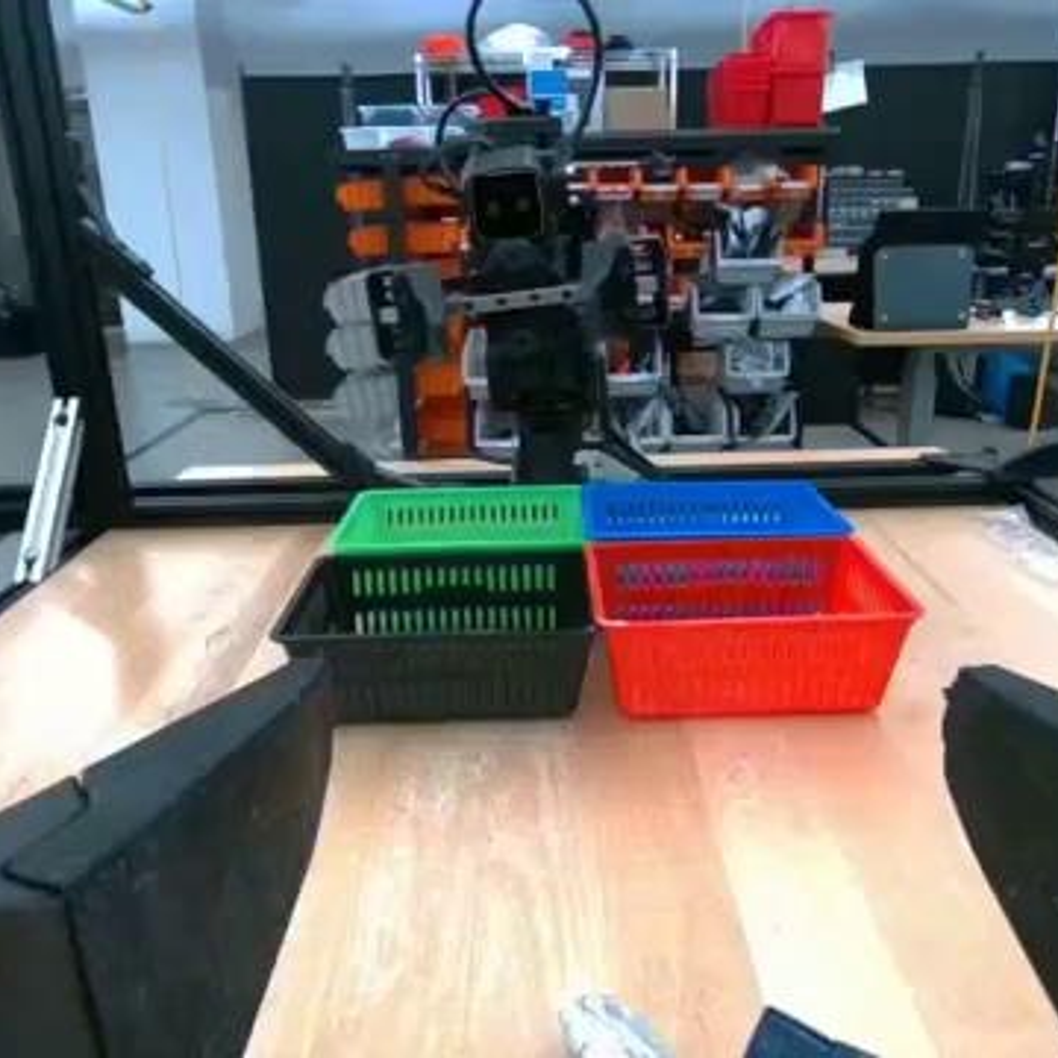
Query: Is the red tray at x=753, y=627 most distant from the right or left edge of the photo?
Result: left
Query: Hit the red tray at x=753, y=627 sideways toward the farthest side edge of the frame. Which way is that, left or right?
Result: left
